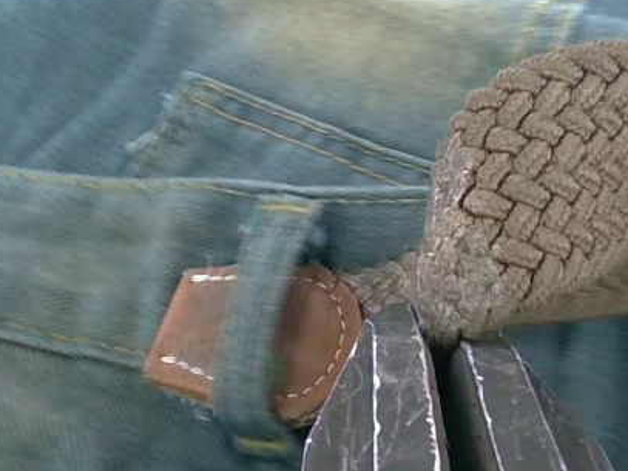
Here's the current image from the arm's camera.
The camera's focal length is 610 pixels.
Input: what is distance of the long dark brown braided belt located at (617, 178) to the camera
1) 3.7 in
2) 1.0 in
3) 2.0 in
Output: 1)
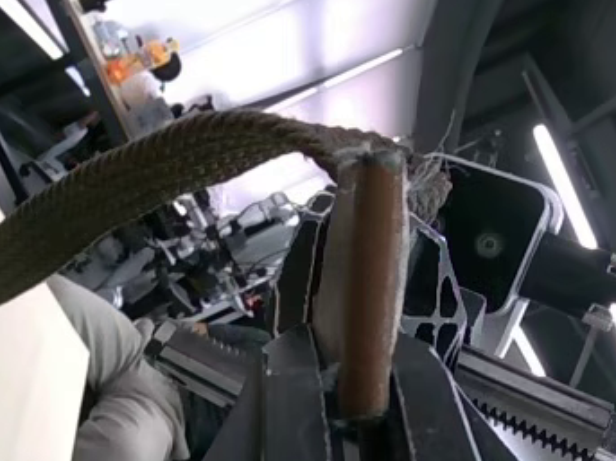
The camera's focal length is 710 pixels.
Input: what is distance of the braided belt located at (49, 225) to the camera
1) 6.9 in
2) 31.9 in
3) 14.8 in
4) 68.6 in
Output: 1)
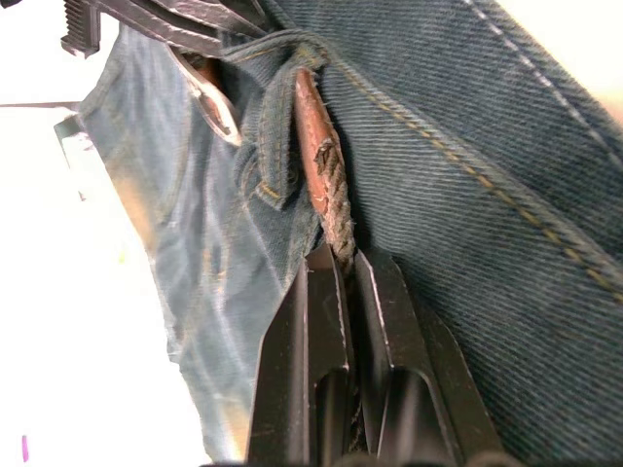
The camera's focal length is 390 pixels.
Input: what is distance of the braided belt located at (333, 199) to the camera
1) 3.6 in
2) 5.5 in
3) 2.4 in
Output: 1)
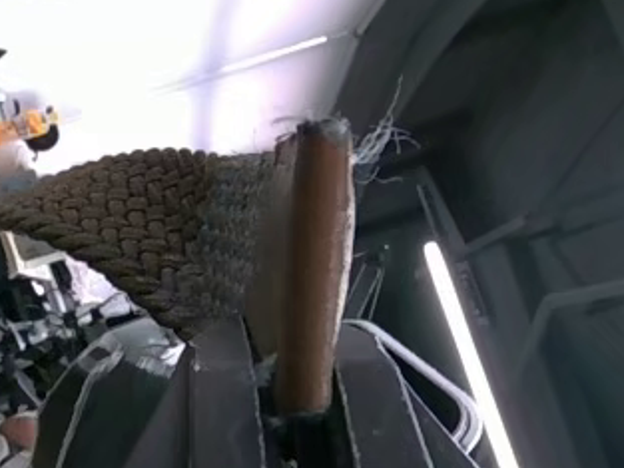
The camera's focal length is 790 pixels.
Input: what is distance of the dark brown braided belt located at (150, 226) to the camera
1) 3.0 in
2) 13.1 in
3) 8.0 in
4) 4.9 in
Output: 4)
